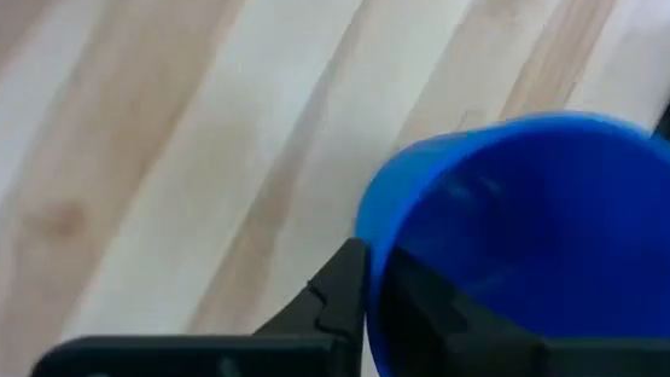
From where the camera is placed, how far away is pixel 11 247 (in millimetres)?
158

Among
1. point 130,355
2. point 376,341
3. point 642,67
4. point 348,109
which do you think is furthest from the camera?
point 642,67

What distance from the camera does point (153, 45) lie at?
161 millimetres

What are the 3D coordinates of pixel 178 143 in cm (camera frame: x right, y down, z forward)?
(-6.8, -2.0, 16.9)

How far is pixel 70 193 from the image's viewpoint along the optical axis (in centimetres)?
16.1

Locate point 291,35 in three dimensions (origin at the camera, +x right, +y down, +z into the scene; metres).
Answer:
(-0.019, -0.068, 0.175)

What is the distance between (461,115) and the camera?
0.664 ft

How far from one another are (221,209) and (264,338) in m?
0.149

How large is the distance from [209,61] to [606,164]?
152 mm

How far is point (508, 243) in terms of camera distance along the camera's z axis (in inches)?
6.24

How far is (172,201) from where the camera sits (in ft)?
0.564

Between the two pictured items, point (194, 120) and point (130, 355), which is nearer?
point (130, 355)

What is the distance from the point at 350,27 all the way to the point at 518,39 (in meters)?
0.093

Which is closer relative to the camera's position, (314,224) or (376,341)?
(376,341)

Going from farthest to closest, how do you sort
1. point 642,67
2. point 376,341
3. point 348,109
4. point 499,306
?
1. point 642,67
2. point 348,109
3. point 499,306
4. point 376,341

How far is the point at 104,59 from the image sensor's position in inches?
6.18

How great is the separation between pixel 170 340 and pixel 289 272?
0.158 meters

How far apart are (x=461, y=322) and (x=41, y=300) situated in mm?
179

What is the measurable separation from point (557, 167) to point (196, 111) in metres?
0.142

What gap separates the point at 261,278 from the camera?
188mm

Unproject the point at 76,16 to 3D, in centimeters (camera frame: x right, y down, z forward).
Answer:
(-10.2, -6.8, 15.2)

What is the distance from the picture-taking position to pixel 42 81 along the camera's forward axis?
0.501 ft

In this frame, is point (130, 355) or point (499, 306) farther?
point (499, 306)
